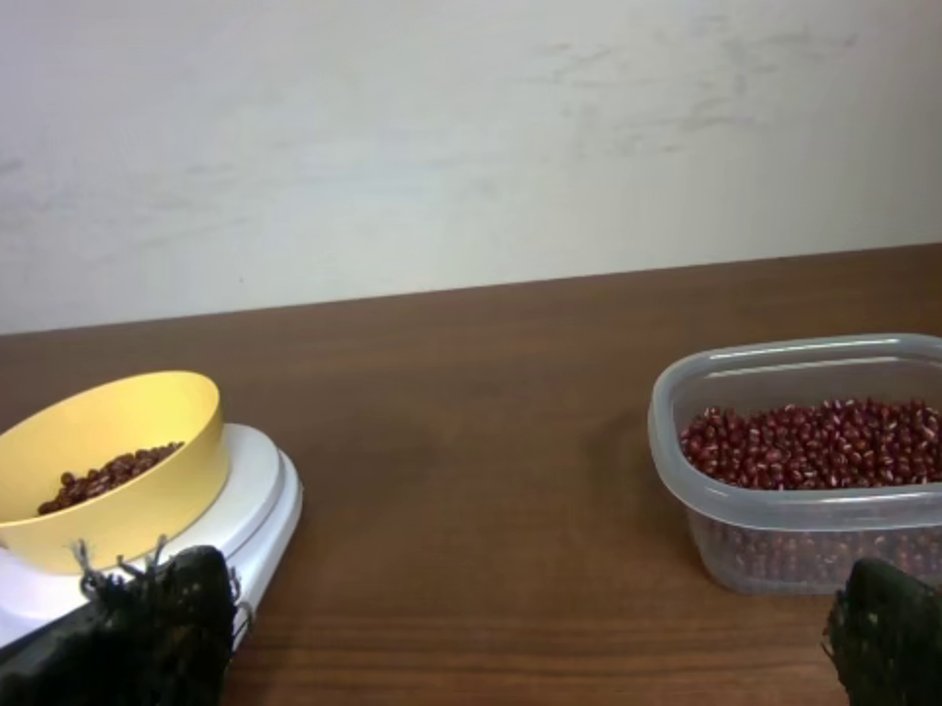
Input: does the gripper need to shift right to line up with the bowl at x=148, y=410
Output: Nope
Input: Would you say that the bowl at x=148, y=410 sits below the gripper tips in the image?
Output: Nope.
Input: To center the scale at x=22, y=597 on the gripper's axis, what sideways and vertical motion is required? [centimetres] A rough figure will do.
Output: The in-plane displacement from the gripper axis to the scale at x=22, y=597 amounts to 24 centimetres left and 16 centimetres down.
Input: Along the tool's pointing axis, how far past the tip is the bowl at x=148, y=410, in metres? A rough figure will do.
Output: The bowl at x=148, y=410 lies ahead of the gripper tips, along the gripper axis, by 0.25 metres.
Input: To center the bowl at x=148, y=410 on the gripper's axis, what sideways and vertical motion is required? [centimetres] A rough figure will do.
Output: Aligning the claw with the bowl at x=148, y=410 in the end effector's frame takes 23 centimetres left and 11 centimetres down.
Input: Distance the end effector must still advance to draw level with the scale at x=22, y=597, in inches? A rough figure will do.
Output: The approach-axis offset between the TCP and the scale at x=22, y=597 is 6 inches.
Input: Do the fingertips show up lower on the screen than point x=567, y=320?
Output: Yep.
